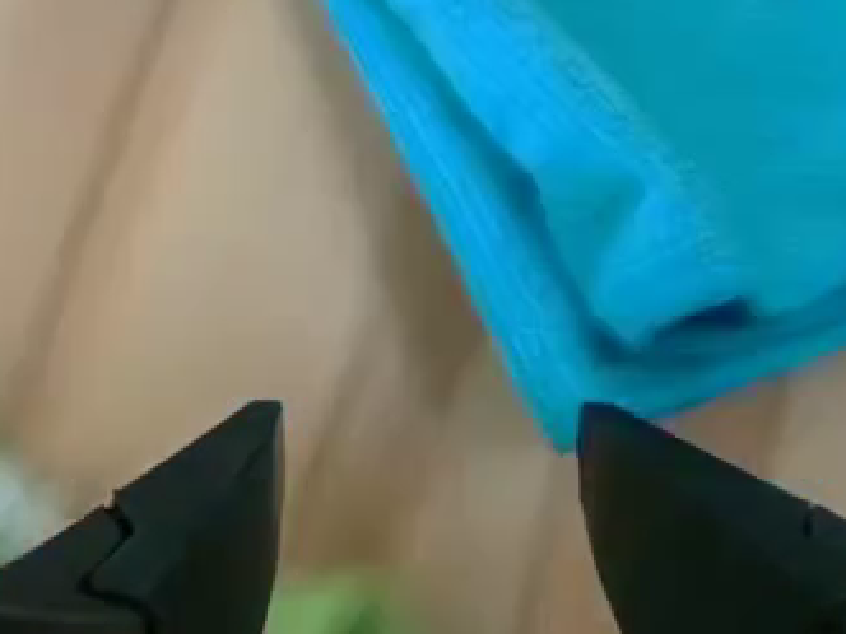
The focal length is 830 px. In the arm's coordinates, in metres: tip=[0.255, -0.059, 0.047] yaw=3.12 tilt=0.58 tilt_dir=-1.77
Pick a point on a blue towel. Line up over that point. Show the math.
Blue towel: pixel (765, 115)
Where the gripper would land: (382, 450)
Offset right in the picture ≈ 0.077 m
Offset up in the picture ≈ 0.066 m
Picture right, in the arm's axes = (cos(yaw), sin(yaw)) = (cos(3.12), sin(3.12)) = (-1.000, 0.022)
Picture up, in the arm's axes = (-sin(yaw), cos(yaw)) = (-0.022, -1.000)
Move = offset right · picture right + offset up · picture up = 0.077 · (-1.000, 0.022) + 0.066 · (-0.022, -1.000) = (-0.078, -0.064) m
New position = tip + move = (0.255, -0.059) + (-0.078, -0.064) = (0.177, -0.123) m
Distance to move = √((-0.078)² + (-0.064)²) = 0.101 m
Lined up already (within 0.02 m)? 0.101 ≥ 0.02, so no
